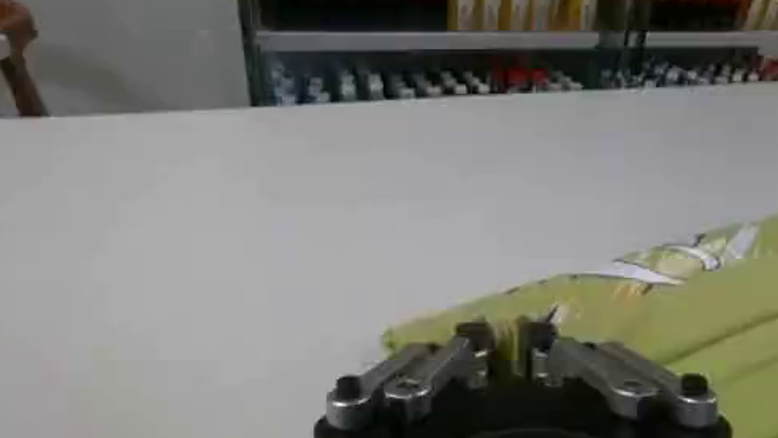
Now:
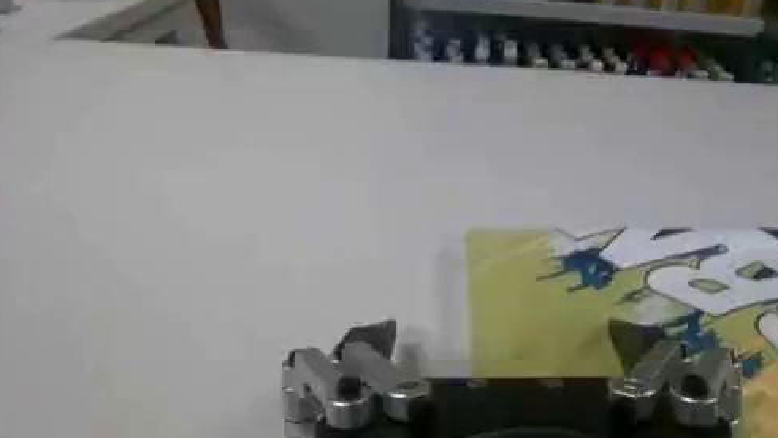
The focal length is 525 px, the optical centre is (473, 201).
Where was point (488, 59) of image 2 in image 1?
[356, 95]
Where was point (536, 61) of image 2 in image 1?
[403, 91]
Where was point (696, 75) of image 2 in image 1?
[551, 88]
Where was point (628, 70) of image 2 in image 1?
[490, 90]
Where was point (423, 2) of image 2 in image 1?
[277, 45]
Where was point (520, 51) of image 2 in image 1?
[385, 83]
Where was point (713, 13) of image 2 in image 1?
[556, 31]
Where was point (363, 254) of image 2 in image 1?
[322, 306]
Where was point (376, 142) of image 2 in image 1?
[292, 190]
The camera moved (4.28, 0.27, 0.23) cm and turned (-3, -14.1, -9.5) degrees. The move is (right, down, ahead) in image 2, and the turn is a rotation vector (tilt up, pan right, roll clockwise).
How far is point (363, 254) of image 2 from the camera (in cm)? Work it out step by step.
Same point in image 1: (322, 306)
Lens distortion: small
Without the rotation = (322, 306) rotated by (3, 14.1, 9.5) degrees = (443, 259)
Shift in x = 443 - 363 = 80 px
Pixels from centre = 443 - 473 = -30 px
Depth = (focal length * move right - pixels from centre * move ahead) / shift = (525 * 4.28 - (-30) * 0.23) / 80 = (2247 - (-6.9)) / 80 = 2253.9 / 80 = 28.2 cm
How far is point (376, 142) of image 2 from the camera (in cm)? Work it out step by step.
Same point in image 1: (292, 190)
Lens distortion: small
Without the rotation = (292, 190) rotated by (3, 14.1, 9.5) degrees = (433, 146)
Shift in x = 433 - 376 = 57 px
Pixels from centre = 433 - 473 = -40 px
Depth = (focal length * move right - pixels from centre * move ahead) / shift = (525 * 4.28 - (-40) * 0.23) / 57 = (2247 - (-9.2)) / 57 = 2256.2 / 57 = 39.6 cm
